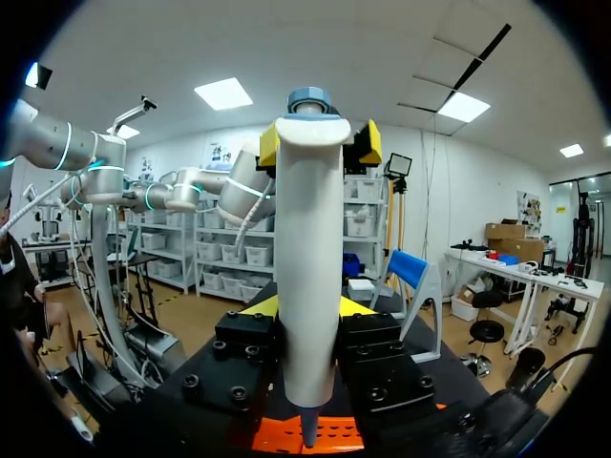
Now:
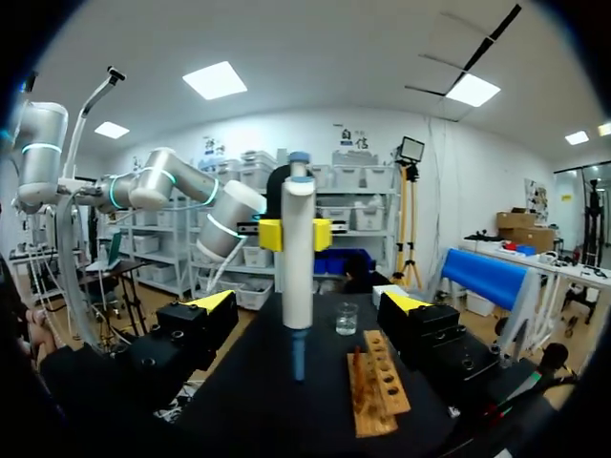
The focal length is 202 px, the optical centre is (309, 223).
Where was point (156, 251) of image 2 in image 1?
[162, 248]
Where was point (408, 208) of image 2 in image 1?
[395, 218]
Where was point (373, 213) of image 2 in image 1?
[362, 221]
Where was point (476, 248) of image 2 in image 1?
[461, 256]
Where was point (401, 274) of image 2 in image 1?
[387, 278]
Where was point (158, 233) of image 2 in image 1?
[166, 231]
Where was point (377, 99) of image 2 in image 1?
[373, 115]
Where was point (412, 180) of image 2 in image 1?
[401, 192]
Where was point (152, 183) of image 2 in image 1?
[184, 196]
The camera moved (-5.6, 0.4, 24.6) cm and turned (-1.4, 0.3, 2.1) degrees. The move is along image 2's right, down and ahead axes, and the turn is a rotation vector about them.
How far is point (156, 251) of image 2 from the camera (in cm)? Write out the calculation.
In image 1: (162, 248)
Lens distortion: too large to triangulate
Estimated depth ≈ 250.7 cm
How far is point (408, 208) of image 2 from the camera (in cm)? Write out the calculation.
In image 1: (395, 218)
Lens distortion: too large to triangulate
Estimated depth ≈ 238.2 cm
